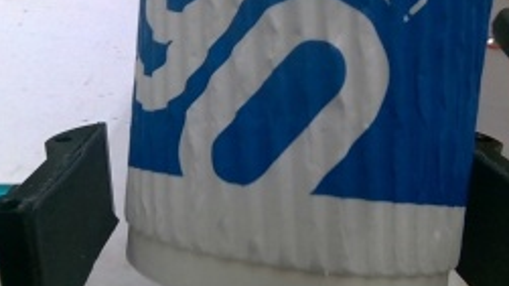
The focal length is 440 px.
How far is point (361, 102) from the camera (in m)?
0.07
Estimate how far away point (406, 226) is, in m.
0.07
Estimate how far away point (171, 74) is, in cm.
7.4
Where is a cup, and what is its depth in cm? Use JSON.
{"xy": [315, 1], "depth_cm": 6.5}
